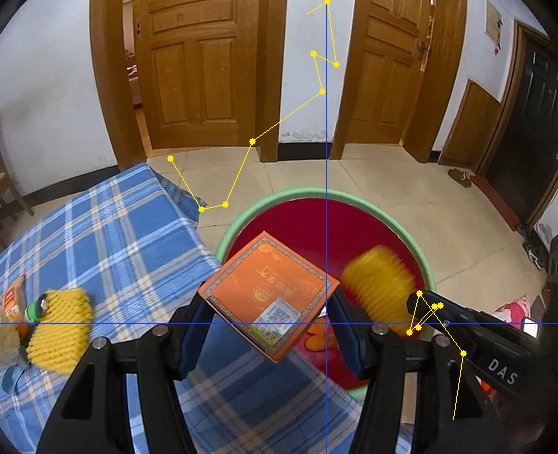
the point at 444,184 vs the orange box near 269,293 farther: the point at 444,184
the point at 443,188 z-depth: 1.37 m
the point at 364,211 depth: 0.28 m
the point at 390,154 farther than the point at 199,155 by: 0.23 m
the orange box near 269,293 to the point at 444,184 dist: 1.90 m
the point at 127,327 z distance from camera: 0.14 m
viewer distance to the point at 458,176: 1.43 m
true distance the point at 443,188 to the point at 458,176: 0.32 m
